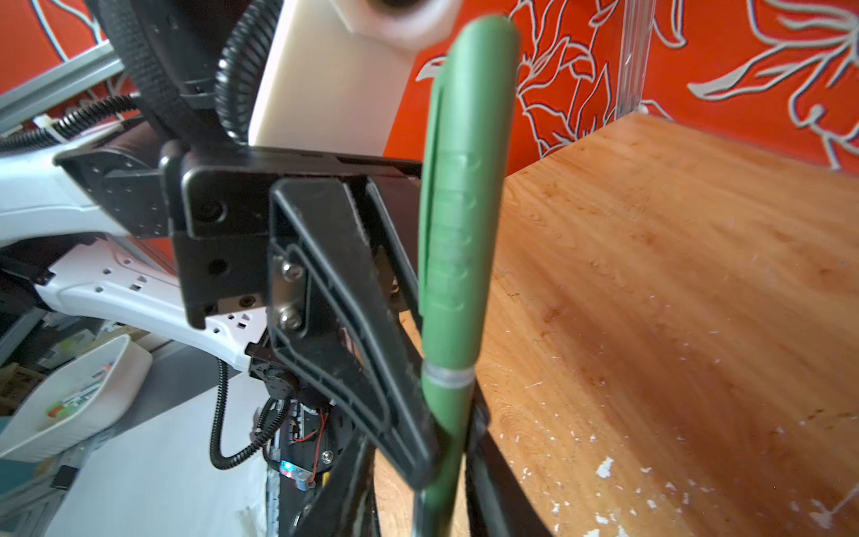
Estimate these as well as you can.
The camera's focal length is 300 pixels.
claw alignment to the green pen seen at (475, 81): Right: 0.9 cm; up: 9.1 cm.
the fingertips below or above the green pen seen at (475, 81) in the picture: Below.
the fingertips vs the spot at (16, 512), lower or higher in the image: Higher.
